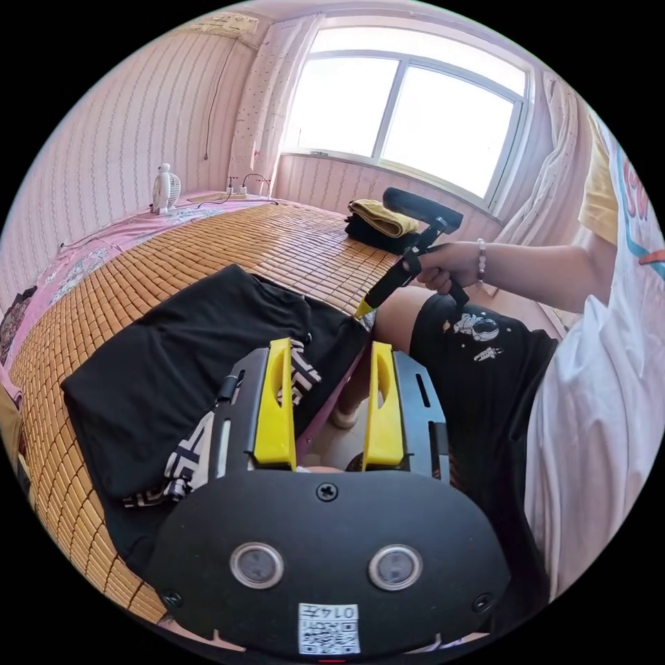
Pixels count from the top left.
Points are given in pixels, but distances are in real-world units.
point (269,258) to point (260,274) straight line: 85 millimeters
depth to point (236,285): 321 millimeters
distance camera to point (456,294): 248 millimeters
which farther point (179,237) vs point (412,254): point (179,237)
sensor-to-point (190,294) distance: 294 millimeters
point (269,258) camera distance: 442 millimeters
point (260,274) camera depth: 385 millimeters
